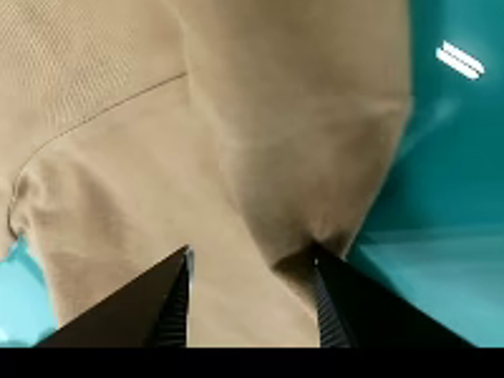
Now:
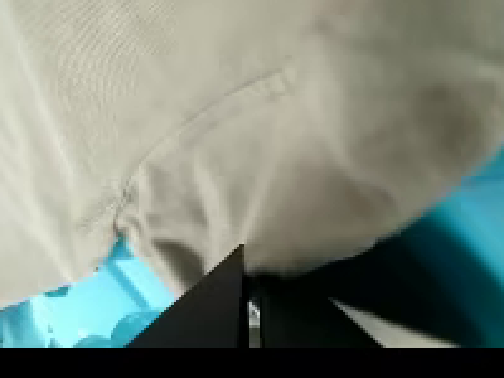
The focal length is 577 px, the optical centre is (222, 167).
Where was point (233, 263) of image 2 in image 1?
on the gripper
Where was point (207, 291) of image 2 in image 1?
on the gripper
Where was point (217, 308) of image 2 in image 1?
on the gripper
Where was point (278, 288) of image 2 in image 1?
on the gripper
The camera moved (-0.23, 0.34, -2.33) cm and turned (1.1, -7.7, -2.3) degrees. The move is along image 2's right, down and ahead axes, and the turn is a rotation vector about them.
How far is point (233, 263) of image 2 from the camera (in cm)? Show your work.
In image 1: it moves with the camera, so can't triangulate
Depth ≈ 15.3 cm
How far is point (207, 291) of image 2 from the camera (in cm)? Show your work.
In image 1: it moves with the camera, so can't triangulate
Depth ≈ 13.3 cm
